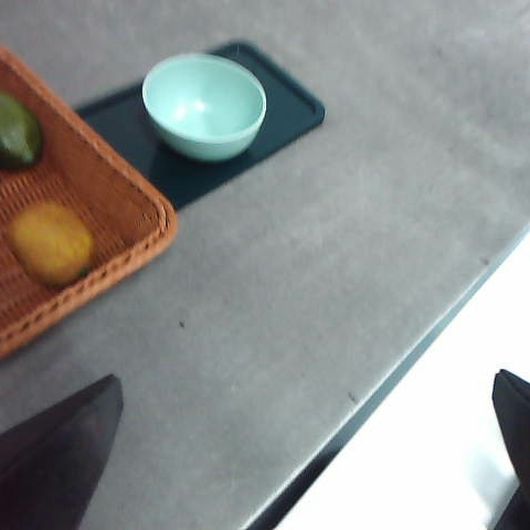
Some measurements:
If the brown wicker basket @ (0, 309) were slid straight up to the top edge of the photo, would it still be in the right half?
no
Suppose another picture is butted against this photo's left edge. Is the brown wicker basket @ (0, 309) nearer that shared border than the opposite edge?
yes
